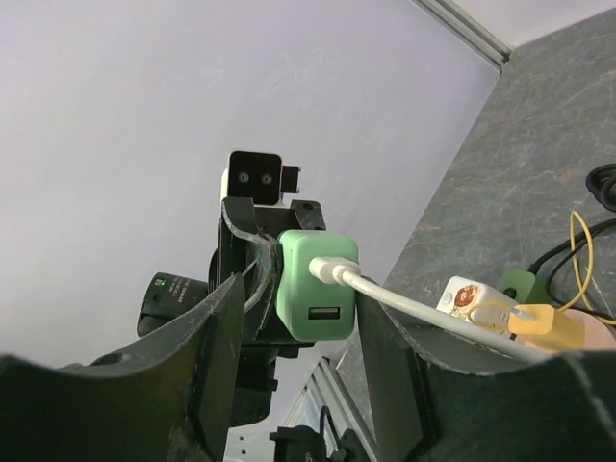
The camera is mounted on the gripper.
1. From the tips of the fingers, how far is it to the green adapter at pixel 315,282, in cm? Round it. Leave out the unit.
1
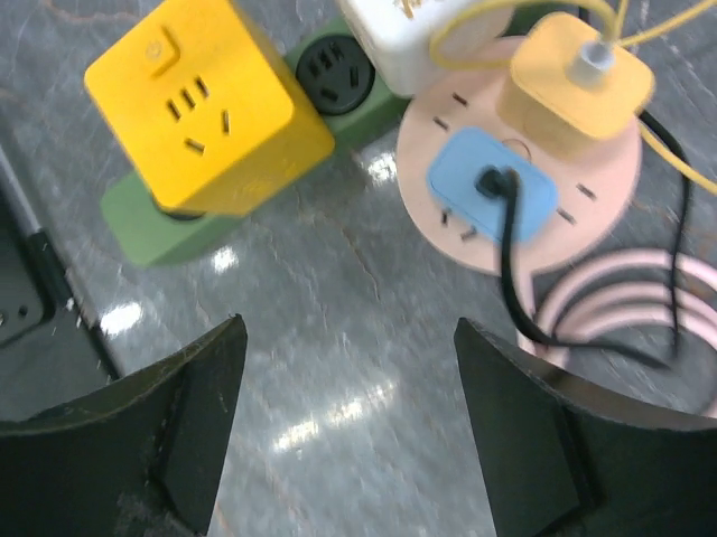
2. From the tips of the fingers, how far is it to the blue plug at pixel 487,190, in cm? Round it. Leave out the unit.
6
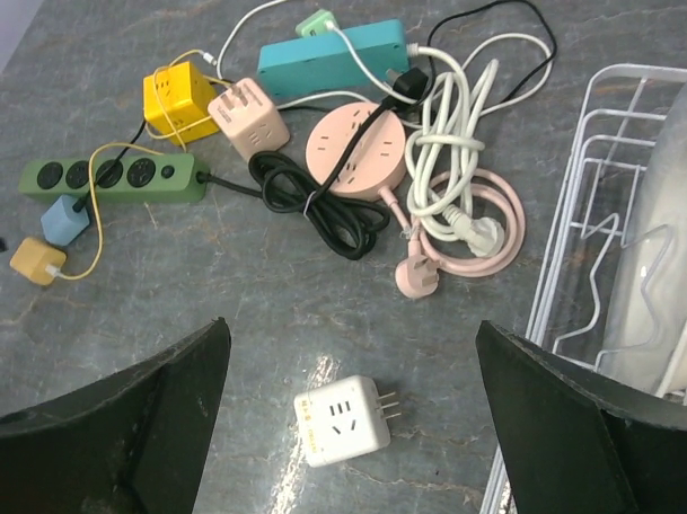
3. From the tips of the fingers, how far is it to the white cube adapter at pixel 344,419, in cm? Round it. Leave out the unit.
20
